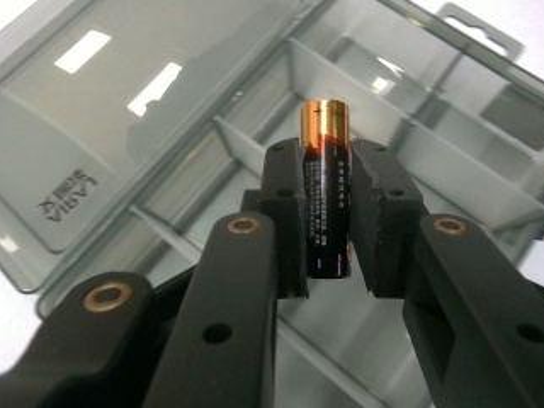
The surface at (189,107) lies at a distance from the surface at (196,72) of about 0.9in.
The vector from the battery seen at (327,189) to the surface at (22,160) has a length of 6.6in.
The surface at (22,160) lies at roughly 7.7in from the camera.
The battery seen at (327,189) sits 4.0in from the camera.
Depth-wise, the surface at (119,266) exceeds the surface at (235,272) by 4.4in.
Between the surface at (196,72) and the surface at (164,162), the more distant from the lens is the surface at (196,72).
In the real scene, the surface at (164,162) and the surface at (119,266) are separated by 2.3in, point to point.
